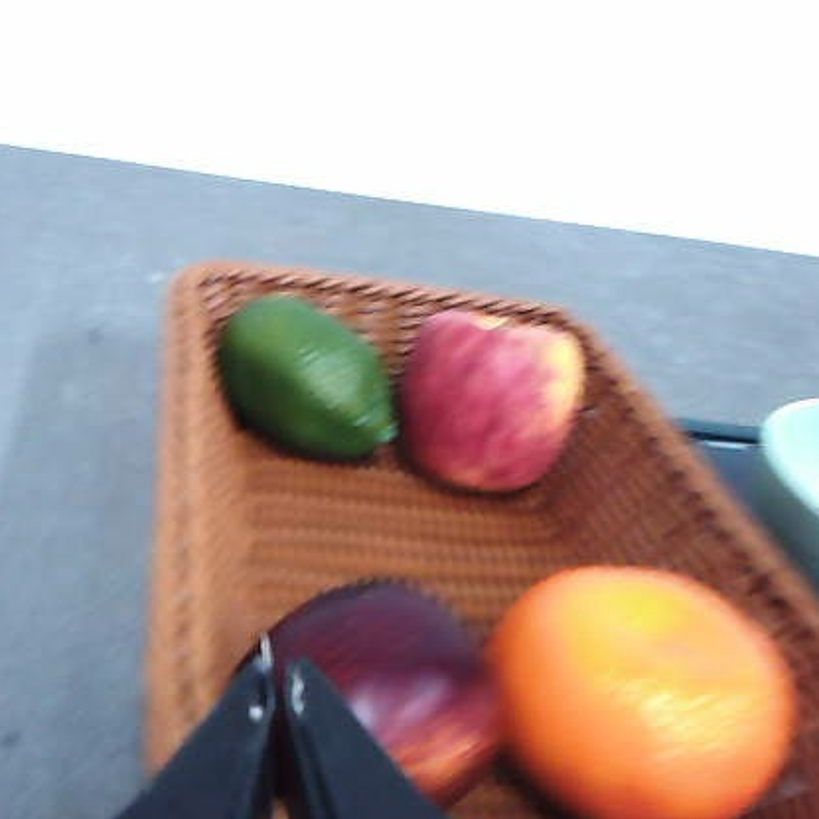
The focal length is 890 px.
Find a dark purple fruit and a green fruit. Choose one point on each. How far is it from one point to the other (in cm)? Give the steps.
Dark purple fruit: at (391, 681), depth ≈ 20.8 cm
Green fruit: at (308, 375), depth ≈ 35.1 cm
Gap across the image ≈ 8.8 cm
Depth gap = 35.1 - 20.8 = 14.3 cm
Straight-line distance = √(gap across the image² + depth gap²) = √(8.8² + 14.3²) = 16.8 cm
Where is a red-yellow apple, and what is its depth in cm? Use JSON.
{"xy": [490, 399], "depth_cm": 33.8}
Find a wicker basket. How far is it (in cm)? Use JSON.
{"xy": [174, 593], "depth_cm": 22.7}
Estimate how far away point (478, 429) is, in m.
0.343
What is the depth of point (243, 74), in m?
0.654
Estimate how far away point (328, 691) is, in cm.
11.4
